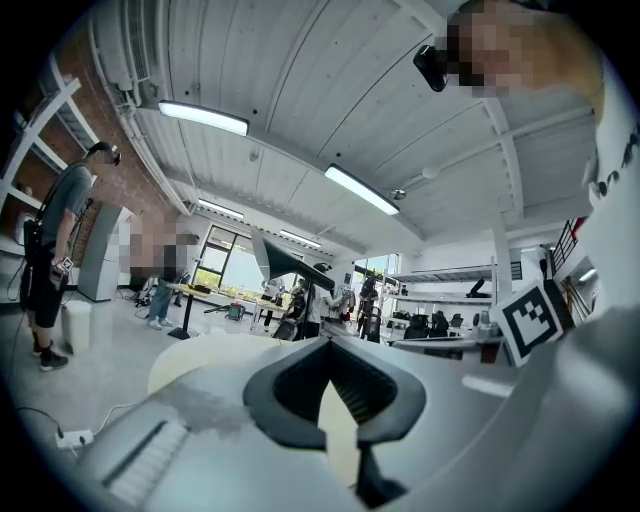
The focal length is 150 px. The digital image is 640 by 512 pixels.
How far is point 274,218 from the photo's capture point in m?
3.255

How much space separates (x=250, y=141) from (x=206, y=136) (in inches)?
37.42

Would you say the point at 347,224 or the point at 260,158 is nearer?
the point at 260,158

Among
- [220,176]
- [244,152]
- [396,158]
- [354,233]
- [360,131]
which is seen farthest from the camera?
[354,233]

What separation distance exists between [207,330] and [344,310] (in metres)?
4.271

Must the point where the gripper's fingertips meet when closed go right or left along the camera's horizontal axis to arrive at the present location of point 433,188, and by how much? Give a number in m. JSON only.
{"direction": "right", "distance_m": 1.469}

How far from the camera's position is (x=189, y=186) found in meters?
2.540

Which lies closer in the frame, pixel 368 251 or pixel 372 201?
pixel 372 201

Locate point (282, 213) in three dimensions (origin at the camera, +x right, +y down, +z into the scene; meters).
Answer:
(-0.930, -1.017, 3.305)

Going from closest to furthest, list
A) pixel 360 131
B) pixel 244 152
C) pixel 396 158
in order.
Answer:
pixel 360 131 → pixel 396 158 → pixel 244 152

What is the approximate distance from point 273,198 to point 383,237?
255.3cm

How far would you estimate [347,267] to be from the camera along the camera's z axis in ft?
17.479

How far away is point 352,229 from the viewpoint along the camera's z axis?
3357 mm

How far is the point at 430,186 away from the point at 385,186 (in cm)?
61.3

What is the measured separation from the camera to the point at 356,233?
3.518 m

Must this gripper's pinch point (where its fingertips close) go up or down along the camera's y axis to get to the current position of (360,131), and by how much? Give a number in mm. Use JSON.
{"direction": "up", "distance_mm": 1357}

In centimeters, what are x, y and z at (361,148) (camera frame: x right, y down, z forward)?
(43.0, -123.5, 145.6)

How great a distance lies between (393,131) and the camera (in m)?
1.157

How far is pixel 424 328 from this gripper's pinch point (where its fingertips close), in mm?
1868

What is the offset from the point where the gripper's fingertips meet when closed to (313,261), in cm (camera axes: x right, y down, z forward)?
(-33.4, 6.8, 492.8)

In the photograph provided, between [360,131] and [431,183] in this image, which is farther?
[431,183]

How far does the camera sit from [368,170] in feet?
5.679

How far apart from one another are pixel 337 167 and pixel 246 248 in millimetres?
3961

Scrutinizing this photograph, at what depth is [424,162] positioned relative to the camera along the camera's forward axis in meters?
1.360

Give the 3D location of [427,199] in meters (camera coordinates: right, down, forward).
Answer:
(1.528, -0.859, 1.878)

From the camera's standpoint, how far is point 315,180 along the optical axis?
2.146 metres

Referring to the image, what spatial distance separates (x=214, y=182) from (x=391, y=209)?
3.391 meters
